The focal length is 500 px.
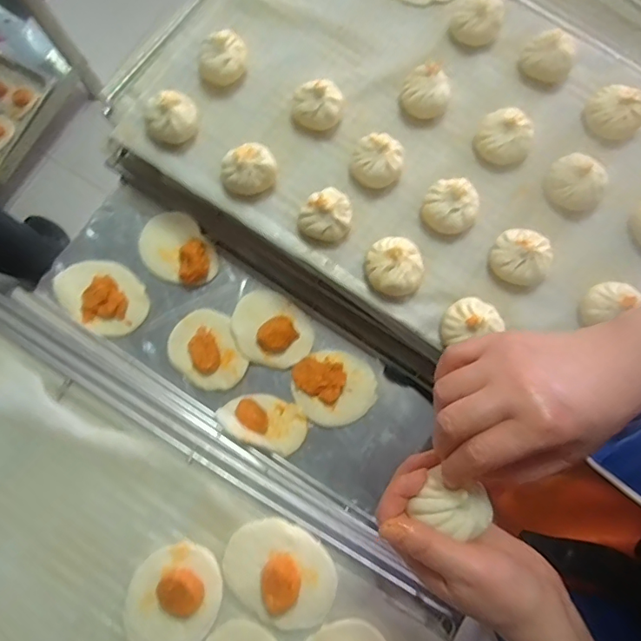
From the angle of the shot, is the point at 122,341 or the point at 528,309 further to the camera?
the point at 122,341

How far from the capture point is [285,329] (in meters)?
0.590

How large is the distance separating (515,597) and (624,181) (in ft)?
1.491

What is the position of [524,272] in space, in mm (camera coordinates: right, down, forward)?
(206, -49, 504)

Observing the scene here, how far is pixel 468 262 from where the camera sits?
537mm

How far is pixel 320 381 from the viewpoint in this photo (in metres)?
0.578

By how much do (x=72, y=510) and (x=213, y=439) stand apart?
0.148 metres

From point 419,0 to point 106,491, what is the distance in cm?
64.1

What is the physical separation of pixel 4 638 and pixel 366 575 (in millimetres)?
348

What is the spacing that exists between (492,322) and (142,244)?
1.399 ft

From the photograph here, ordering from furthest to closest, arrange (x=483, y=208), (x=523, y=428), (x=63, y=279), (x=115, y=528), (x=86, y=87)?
(x=86, y=87)
(x=63, y=279)
(x=483, y=208)
(x=115, y=528)
(x=523, y=428)

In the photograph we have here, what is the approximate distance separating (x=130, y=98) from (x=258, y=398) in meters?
0.375

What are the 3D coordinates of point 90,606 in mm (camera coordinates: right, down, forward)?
(-218, 272, 473)

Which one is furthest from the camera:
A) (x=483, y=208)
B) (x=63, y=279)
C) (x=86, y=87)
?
(x=86, y=87)

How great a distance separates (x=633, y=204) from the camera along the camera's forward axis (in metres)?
0.530

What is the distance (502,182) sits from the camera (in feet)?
1.808

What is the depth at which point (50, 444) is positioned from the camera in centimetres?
49.8

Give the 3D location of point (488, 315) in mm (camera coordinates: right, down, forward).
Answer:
(166, -5, 493)

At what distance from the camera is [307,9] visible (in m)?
0.589

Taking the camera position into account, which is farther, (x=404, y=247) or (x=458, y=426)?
(x=404, y=247)

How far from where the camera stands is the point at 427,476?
34.0cm

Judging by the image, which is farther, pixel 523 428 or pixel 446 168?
pixel 446 168

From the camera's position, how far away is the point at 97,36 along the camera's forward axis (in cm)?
160.2
